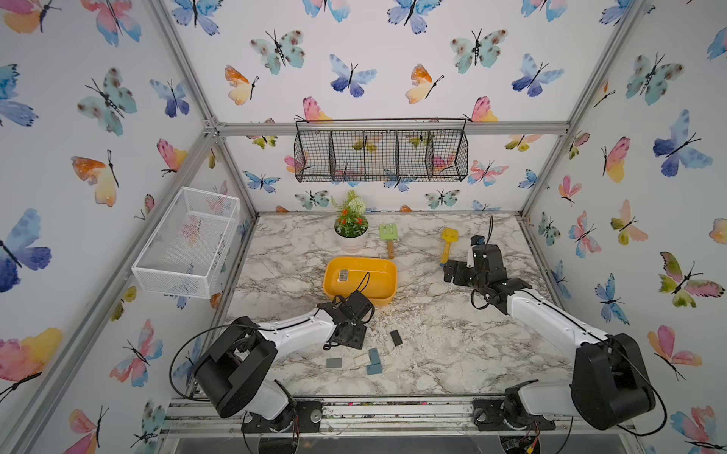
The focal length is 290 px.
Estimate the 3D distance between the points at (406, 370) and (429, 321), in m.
0.17
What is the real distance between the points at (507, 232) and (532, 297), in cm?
65.5
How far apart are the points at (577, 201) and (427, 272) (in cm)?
55.8
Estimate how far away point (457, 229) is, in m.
1.18
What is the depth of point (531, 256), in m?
1.10
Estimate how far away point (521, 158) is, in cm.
105.8
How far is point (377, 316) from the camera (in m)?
0.94
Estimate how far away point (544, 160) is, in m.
1.07
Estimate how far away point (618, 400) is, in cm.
42.6
